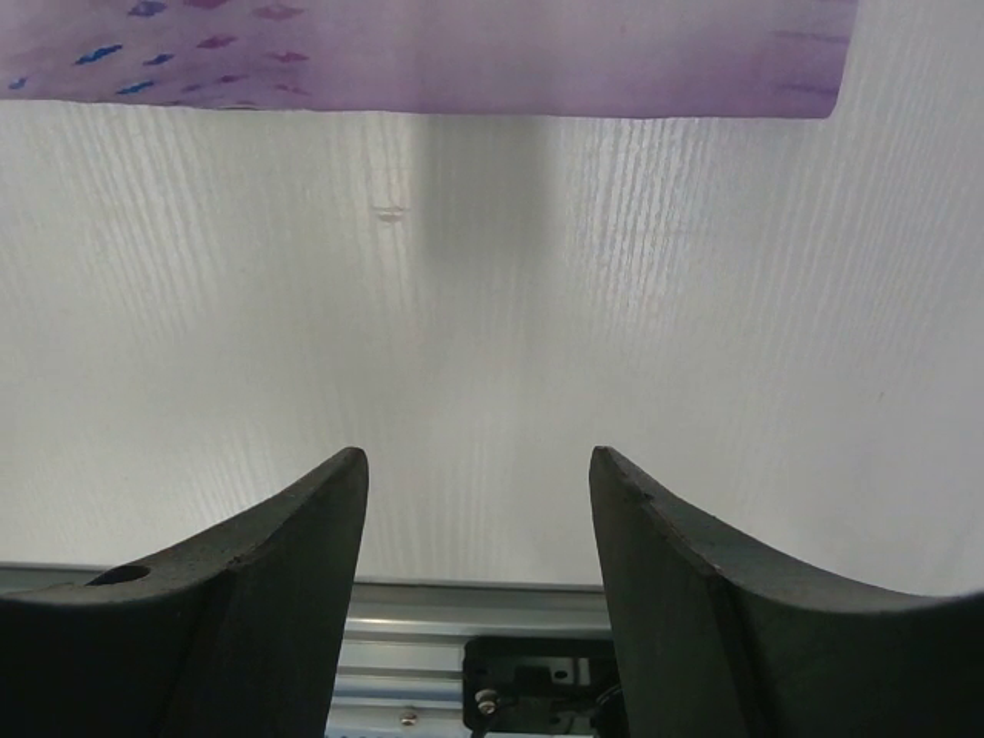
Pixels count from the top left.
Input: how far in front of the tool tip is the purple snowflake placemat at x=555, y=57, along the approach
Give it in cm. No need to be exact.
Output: 9
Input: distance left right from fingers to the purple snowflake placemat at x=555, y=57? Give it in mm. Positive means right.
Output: 22
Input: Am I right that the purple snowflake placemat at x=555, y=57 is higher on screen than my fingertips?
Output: yes
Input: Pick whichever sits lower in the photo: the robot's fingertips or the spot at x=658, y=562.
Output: the spot at x=658, y=562
